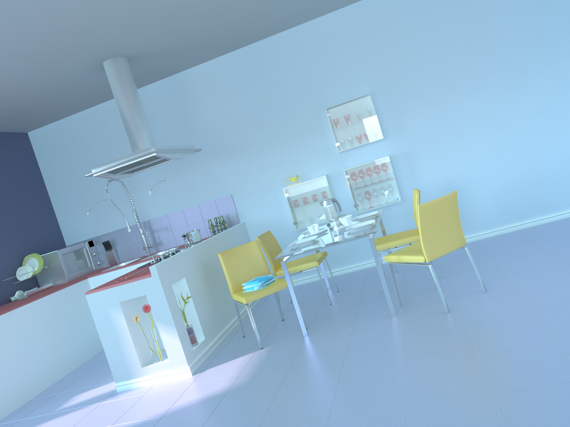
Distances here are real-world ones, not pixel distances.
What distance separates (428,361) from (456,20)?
333 centimetres

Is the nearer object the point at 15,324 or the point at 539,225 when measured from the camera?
the point at 15,324

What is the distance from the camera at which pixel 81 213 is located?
5.68m

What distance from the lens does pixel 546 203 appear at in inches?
179

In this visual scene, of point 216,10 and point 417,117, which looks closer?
point 216,10

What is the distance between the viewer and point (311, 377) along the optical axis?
2738 mm

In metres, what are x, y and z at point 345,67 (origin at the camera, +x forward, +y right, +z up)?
(4.79, 0.59, 1.42)

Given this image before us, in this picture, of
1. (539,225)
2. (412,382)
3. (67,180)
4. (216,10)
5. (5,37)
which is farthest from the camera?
(67,180)

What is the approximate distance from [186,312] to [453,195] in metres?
2.09

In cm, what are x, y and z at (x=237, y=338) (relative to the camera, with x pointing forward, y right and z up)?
(393, -37, -100)

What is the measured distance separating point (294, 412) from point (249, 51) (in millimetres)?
3699

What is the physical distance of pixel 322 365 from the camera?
2855 mm

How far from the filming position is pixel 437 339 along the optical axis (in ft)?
8.91

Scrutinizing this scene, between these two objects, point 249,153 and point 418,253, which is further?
point 249,153

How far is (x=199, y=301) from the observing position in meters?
3.79

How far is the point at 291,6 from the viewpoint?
426 cm

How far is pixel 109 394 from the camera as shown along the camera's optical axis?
11.6 feet

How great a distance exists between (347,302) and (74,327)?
2.64 m

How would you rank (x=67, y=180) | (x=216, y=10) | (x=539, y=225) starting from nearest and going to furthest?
(x=216, y=10) < (x=539, y=225) < (x=67, y=180)

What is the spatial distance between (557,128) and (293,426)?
12.1ft

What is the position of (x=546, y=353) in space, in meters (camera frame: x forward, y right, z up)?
(2.20, 1.17, -0.63)

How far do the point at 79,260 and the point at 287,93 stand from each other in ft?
9.44

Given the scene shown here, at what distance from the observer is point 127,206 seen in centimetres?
553
